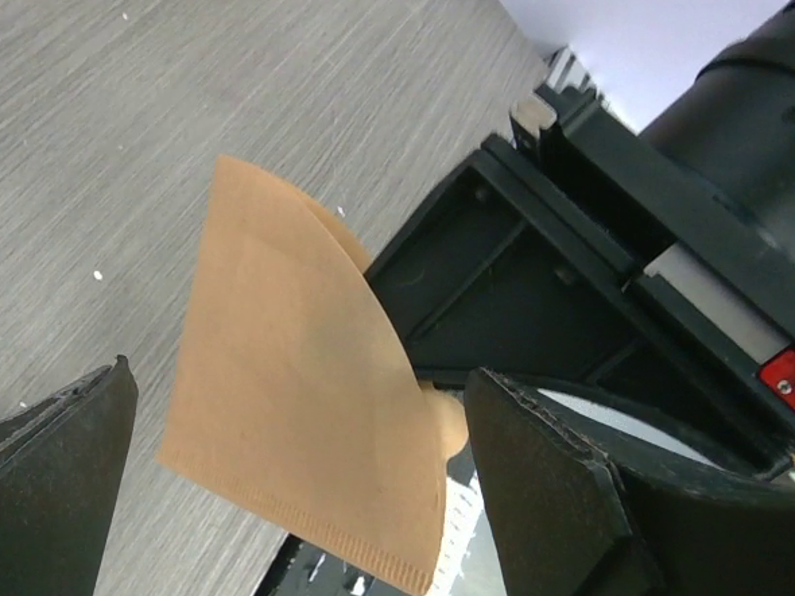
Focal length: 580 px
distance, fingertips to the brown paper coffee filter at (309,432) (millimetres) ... 36
